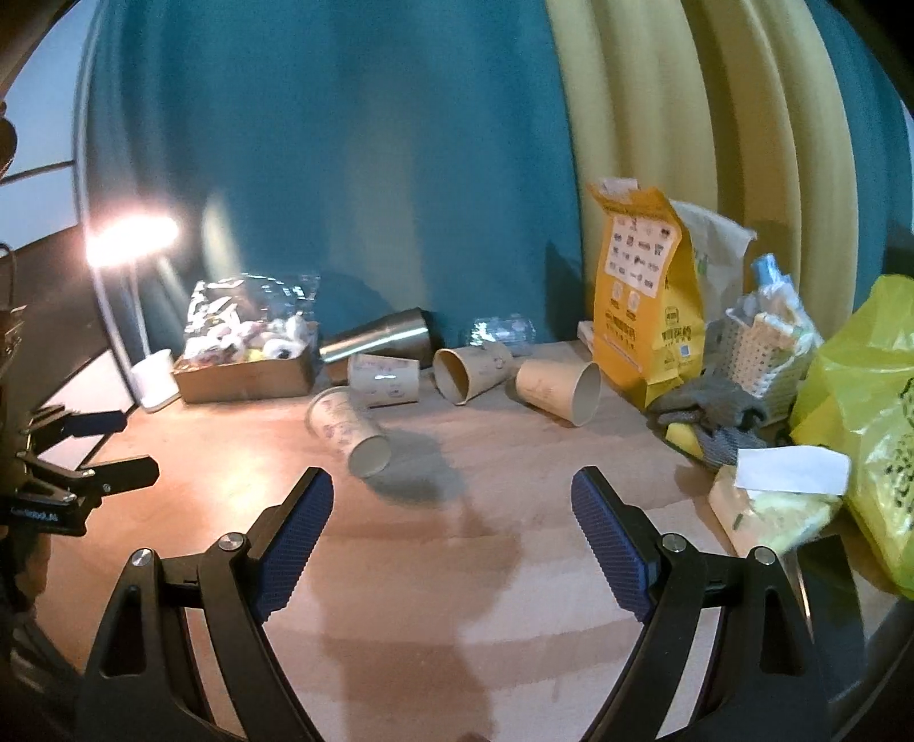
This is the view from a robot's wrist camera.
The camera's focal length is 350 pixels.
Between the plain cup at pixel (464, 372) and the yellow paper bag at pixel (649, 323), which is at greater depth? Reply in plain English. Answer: That's the plain cup.
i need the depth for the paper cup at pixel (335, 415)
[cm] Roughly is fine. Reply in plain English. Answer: Estimated at 33 cm.
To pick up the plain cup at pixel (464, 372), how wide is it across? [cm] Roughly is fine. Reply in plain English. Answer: 6 cm
